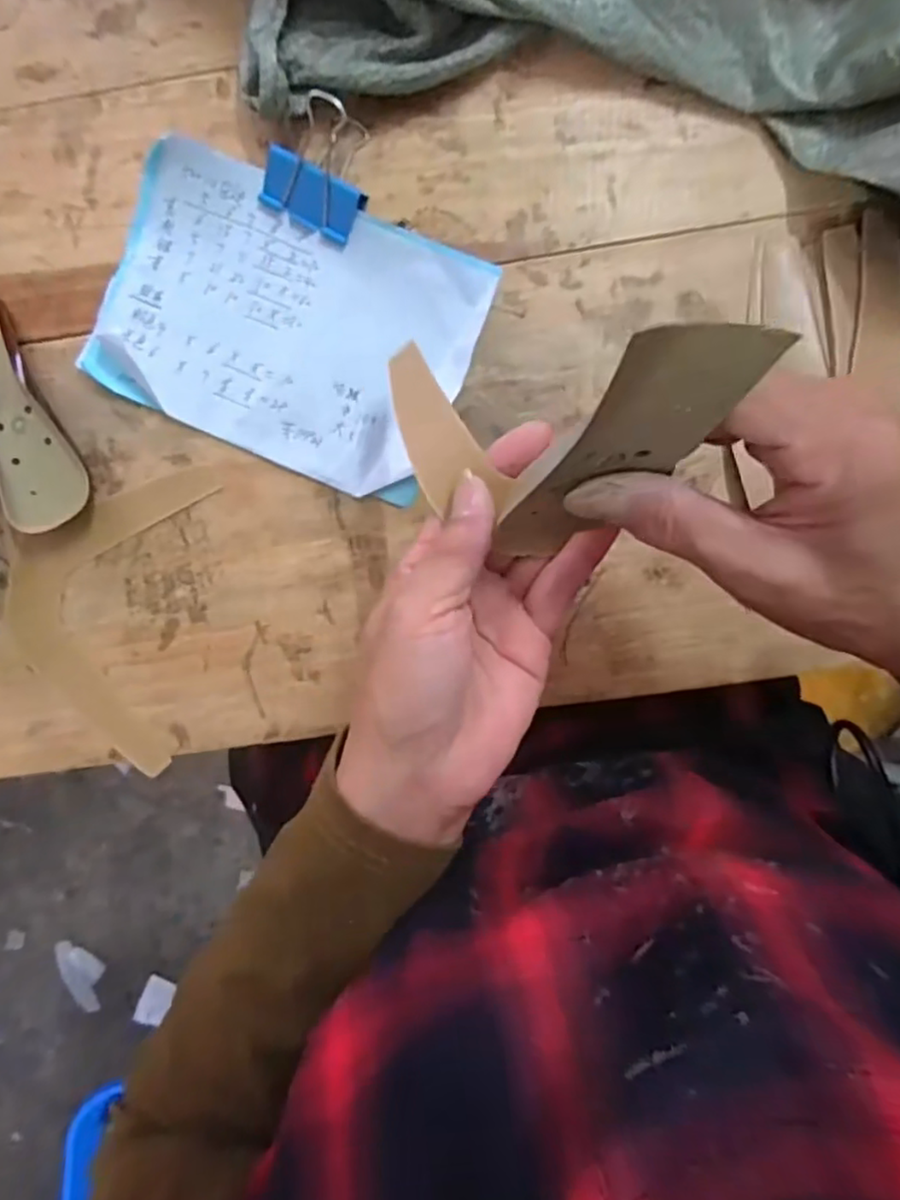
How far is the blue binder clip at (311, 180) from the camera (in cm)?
32.1
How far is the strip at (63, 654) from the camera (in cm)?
35.2
